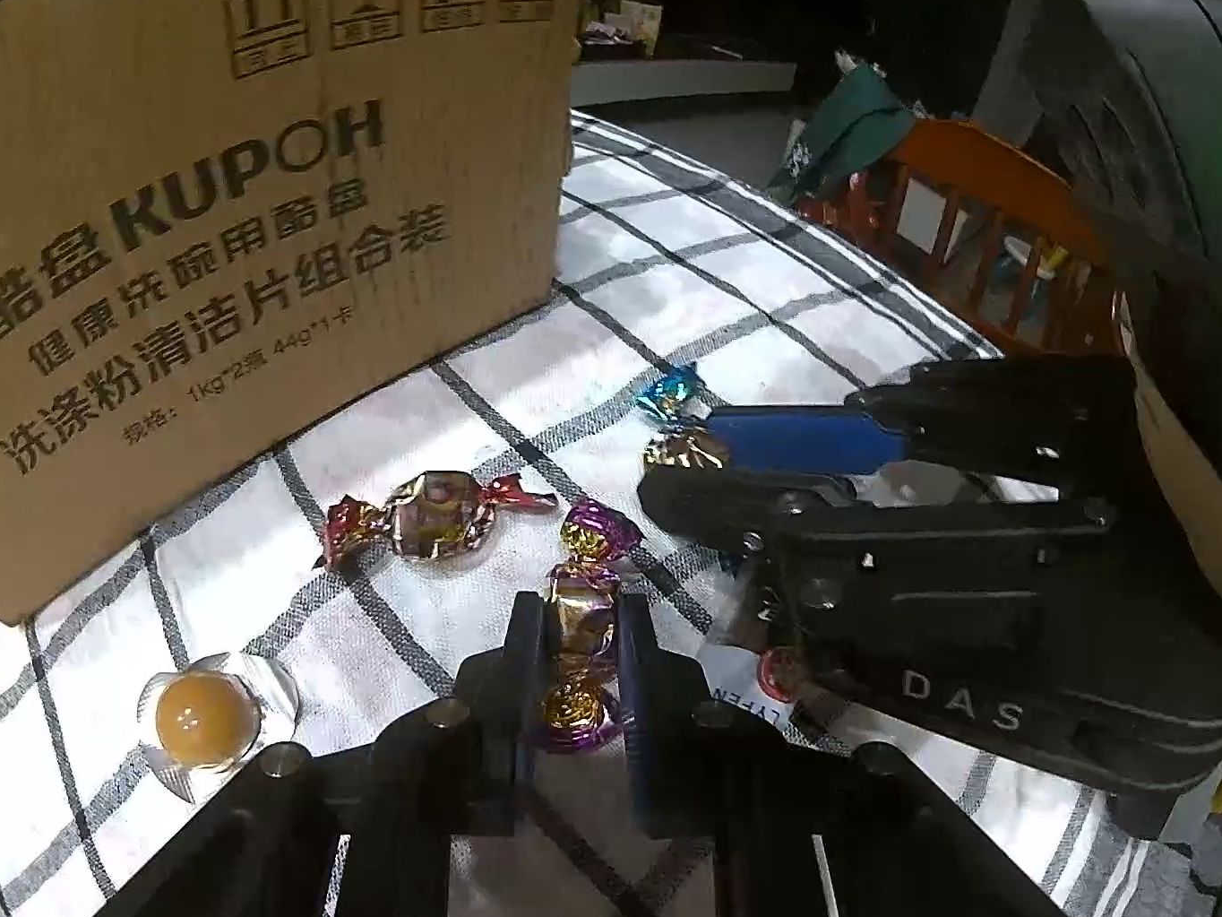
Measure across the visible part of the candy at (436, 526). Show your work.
True size ≈ 2.1 cm
Edges: (433, 470), (438, 557)
Size in the image = √((438 - 433)² + (557 - 470)²) = 87 px
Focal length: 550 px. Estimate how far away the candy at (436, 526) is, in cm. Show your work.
Depth = focal length × true size / size in the image = 550 × 2.1 / 87 = 13.3 cm
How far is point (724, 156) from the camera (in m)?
2.088
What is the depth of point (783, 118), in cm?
265.4
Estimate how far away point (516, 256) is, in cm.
17.0
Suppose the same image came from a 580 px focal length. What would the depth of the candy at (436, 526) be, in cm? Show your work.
Depth = focal length × true size / size in the image = 580 × 2.1 / 87 = 14.0 cm
